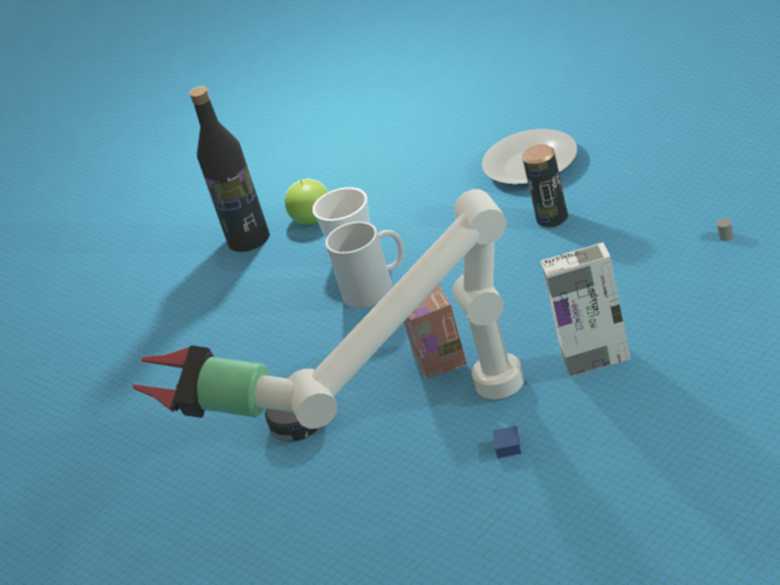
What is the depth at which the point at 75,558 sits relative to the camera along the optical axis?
2.589 m

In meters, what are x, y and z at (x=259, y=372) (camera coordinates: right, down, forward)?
(-0.171, 0.106, 2.394)

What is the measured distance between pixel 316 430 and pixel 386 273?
33.9 centimetres

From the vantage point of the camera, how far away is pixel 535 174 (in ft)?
9.508

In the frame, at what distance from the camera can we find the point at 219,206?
306.9 centimetres

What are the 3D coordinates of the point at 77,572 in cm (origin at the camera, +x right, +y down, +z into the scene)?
(-44.0, 39.4, 256.4)

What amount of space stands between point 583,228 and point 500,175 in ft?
0.733

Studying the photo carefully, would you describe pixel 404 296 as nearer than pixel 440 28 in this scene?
Yes

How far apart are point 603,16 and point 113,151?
97.3 centimetres

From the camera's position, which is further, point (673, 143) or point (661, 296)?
point (673, 143)

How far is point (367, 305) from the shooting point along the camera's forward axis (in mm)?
2905

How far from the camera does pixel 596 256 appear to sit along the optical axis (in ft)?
8.364

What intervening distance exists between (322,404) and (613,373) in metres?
0.497

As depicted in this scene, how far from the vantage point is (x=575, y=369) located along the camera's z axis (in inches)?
104.15

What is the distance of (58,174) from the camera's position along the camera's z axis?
3.485 metres

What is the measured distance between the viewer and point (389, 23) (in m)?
3.657

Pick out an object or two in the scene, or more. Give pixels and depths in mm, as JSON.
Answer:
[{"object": "block", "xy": [507, 442], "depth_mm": 2545}, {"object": "mug", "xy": [362, 262], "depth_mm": 2858}]

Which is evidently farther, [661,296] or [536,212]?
[536,212]
